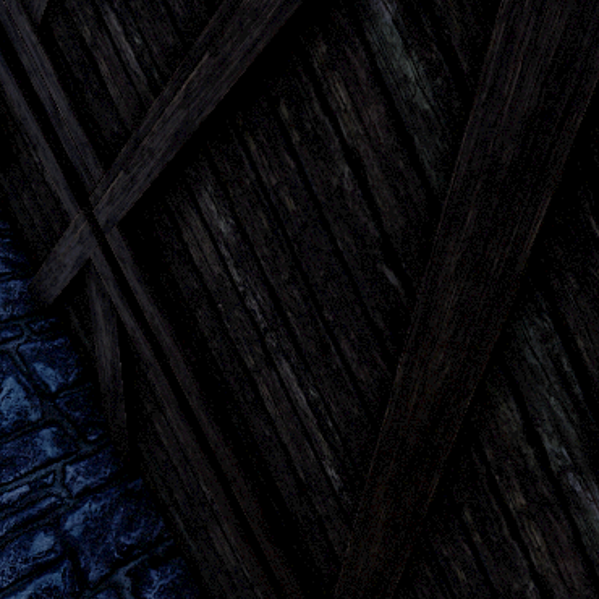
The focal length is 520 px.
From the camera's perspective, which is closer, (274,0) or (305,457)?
(274,0)

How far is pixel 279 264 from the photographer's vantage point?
2197 mm

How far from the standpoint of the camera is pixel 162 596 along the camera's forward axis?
3.86m

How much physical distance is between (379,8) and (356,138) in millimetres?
360

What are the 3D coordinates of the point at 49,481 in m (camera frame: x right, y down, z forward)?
(-1.66, 1.27, 3.75)

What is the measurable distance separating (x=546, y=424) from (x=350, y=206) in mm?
983

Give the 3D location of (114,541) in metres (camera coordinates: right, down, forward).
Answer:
(-1.29, 1.75, 3.82)

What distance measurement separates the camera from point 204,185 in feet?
7.87

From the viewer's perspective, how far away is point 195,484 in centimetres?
345

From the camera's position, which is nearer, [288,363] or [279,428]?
[288,363]

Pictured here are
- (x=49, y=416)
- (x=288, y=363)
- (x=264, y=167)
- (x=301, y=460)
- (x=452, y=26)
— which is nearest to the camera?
(x=452, y=26)

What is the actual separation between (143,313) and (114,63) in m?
1.24

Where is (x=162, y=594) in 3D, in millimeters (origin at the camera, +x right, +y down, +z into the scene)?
(-991, 2209, 3864)

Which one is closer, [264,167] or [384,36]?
[384,36]

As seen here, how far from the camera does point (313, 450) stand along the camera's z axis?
2.44 metres

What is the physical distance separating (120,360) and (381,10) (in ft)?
8.58

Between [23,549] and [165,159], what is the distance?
277 cm

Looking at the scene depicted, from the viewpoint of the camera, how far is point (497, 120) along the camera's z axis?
4.30ft

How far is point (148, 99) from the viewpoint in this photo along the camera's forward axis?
243 centimetres

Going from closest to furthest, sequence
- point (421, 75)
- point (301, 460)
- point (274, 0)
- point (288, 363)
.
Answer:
1. point (421, 75)
2. point (274, 0)
3. point (288, 363)
4. point (301, 460)

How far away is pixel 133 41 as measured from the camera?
2.38 metres

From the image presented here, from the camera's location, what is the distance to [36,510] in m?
3.66

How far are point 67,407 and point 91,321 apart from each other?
2.37ft
